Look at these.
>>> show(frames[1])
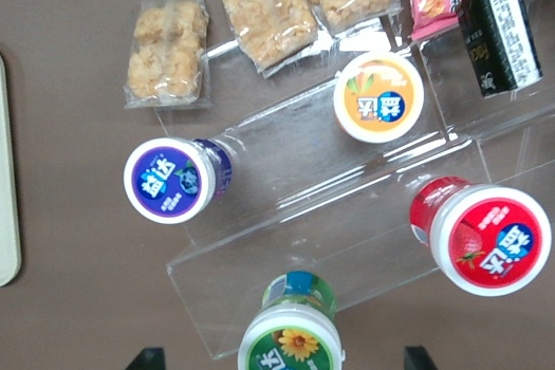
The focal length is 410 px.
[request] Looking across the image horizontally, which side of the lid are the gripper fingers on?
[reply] Left.
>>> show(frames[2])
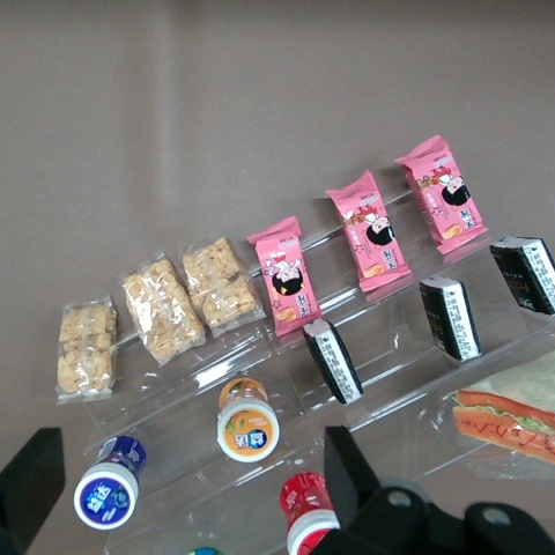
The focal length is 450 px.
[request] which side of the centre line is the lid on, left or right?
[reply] Left.
